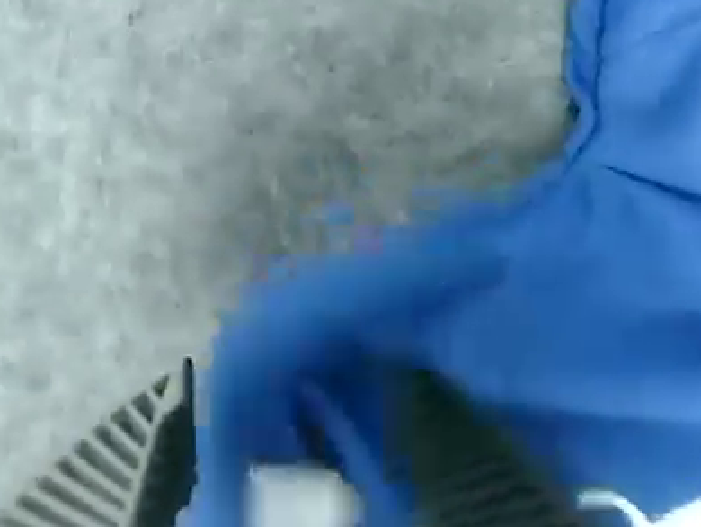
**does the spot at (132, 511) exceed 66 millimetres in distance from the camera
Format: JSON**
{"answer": true}

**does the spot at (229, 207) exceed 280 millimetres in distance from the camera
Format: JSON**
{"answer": false}

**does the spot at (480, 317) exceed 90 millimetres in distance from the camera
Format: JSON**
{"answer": true}

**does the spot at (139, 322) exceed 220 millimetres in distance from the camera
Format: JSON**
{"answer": false}

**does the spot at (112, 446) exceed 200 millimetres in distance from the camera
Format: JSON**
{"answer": false}

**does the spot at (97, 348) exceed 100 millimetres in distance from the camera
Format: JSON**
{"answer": true}

